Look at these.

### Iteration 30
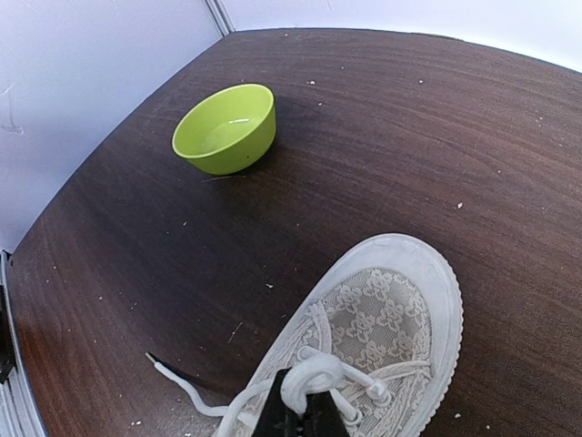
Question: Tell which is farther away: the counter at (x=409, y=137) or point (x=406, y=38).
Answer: Point (x=406, y=38)


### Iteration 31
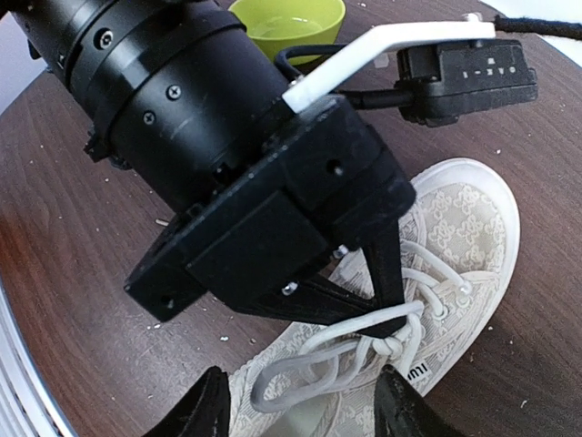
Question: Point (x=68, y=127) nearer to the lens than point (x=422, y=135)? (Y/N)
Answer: N

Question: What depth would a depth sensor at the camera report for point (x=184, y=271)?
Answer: 6.2 centimetres

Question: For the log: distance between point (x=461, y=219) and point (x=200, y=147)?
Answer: 15.4 centimetres

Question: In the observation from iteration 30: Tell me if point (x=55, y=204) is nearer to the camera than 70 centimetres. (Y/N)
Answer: Y


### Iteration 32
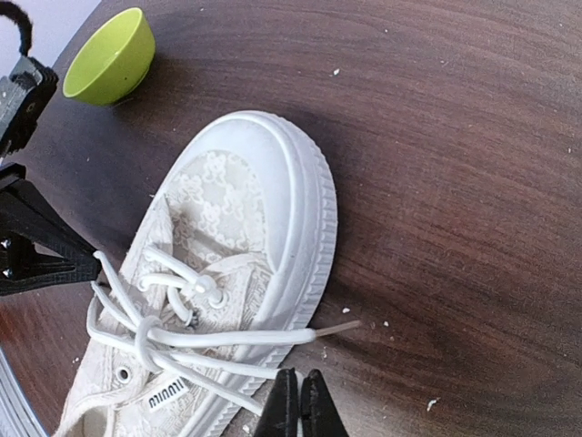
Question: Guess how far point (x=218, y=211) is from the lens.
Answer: 14.7 centimetres

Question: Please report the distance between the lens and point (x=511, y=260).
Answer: 12.9 centimetres

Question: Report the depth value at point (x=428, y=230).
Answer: 14.8 centimetres

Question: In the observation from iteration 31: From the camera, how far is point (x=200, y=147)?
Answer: 7.3 centimetres


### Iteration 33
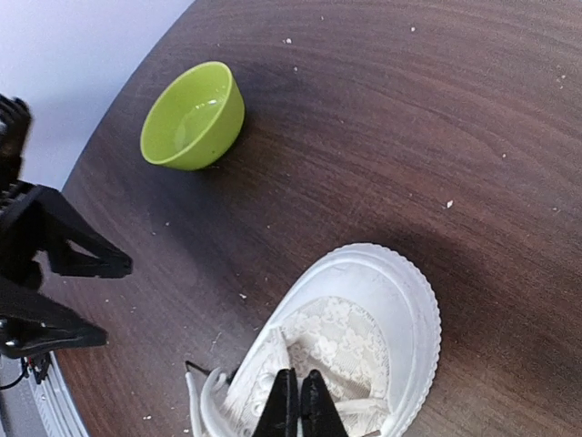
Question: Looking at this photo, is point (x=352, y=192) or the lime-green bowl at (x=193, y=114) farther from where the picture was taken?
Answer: The lime-green bowl at (x=193, y=114)

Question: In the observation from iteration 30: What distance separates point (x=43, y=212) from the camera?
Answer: 44.9 centimetres

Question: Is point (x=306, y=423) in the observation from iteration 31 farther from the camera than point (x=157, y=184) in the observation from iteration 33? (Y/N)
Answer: N


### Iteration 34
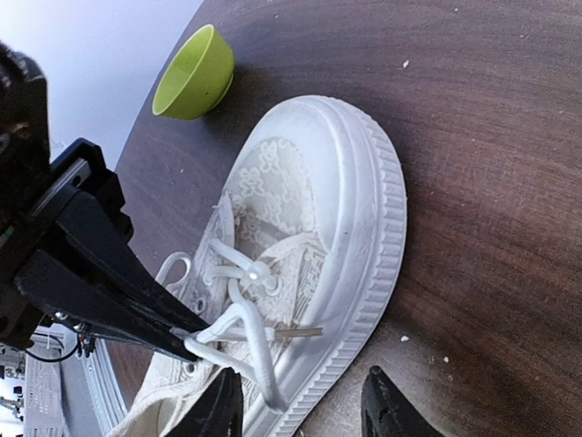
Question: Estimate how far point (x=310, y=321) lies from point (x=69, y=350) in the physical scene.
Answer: 77.2 centimetres

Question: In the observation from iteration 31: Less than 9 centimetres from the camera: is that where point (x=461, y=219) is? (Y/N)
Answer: N

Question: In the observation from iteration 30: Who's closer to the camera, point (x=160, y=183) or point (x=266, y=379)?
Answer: Point (x=266, y=379)

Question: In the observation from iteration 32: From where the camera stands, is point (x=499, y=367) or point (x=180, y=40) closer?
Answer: Point (x=499, y=367)

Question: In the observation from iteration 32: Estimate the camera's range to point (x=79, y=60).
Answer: 25.2 centimetres

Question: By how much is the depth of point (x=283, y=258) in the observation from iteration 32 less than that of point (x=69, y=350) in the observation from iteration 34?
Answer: 44.0 centimetres

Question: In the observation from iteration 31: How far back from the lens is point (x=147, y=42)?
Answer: 6.4 centimetres

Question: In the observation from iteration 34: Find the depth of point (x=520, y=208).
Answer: 10.4 centimetres

